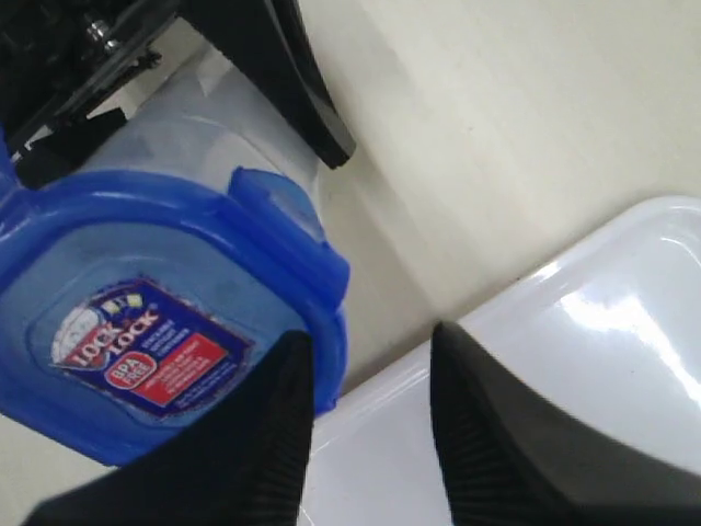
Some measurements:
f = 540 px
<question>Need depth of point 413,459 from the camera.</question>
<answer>27 cm</answer>
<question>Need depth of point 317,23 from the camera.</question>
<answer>27 cm</answer>
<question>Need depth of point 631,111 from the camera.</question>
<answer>24 cm</answer>
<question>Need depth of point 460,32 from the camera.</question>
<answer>26 cm</answer>
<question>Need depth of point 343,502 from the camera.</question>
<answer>28 cm</answer>
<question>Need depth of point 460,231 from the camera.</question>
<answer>26 cm</answer>
